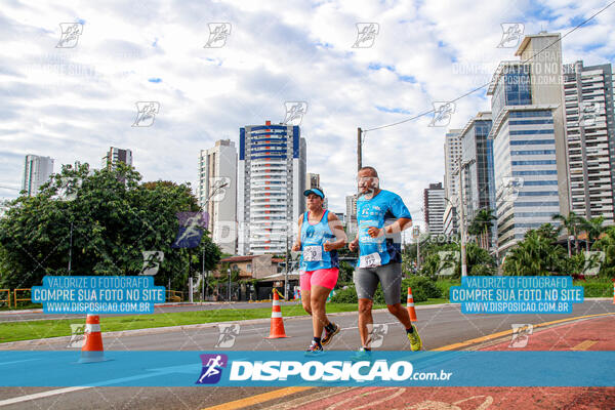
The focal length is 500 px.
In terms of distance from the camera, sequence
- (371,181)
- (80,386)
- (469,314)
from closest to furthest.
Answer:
(80,386)
(371,181)
(469,314)

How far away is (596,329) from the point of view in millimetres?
7516

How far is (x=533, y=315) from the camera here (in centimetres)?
1301

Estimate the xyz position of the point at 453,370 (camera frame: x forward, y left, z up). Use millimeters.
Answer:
(4043, -1193, -1352)

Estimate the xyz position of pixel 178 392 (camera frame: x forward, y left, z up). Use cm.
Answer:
(376, 98, -142)

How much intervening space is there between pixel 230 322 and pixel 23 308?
18.1m

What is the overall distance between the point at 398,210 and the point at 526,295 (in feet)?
63.4

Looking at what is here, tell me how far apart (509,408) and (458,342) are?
3654 millimetres

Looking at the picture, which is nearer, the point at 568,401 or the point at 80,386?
the point at 568,401

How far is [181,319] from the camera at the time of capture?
13.6 m

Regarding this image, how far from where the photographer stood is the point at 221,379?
4164 millimetres

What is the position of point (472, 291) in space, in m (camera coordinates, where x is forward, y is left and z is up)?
(25.58, -8.50, -4.47)

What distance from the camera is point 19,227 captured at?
26.1 metres

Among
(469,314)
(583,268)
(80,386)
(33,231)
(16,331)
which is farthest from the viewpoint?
(583,268)

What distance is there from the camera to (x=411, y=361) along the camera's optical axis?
4.59 m

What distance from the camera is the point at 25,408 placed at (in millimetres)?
3373

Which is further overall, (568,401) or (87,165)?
(87,165)

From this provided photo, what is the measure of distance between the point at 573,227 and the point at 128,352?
84206mm

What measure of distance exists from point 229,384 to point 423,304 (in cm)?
1885

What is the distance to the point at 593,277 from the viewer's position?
149 ft

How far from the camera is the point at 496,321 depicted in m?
10.6

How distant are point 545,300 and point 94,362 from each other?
19.1 m

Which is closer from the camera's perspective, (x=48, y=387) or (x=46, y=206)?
(x=48, y=387)
